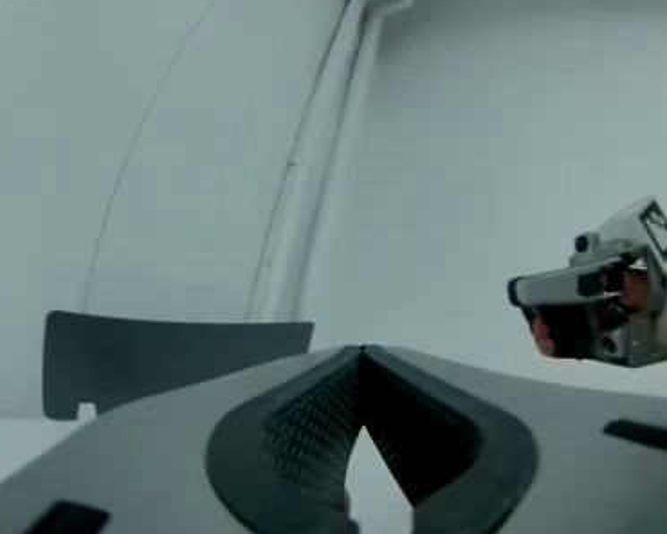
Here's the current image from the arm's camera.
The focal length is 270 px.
Question: distance camera the spot at pixel (447, 82)
[m] Leave out the unit.
Answer: 1.131

Question: distance camera the spot at pixel (471, 275)
[m] Leave out the unit.
Answer: 0.990

Question: distance camera the spot at pixel (280, 345)
[m] Leave out the unit.
Answer: 0.909

Question: distance camera the spot at pixel (136, 269)
[m] Leave out the unit.
Answer: 0.623

Question: distance camera the spot at pixel (359, 340)
[m] Leave out the unit.
Answer: 1.169

Question: distance camera the spot at pixel (231, 368)
[m] Leave out the unit.
Answer: 0.765

Question: So how far away from us is the spot at pixel (415, 318) in this picture? [m] Leave out the unit.
Answer: 1.070

Question: Kindly provide the distance between the spot at pixel (231, 368) and the spot at pixel (447, 82). [m] Leave out the unit.
Answer: 1.573

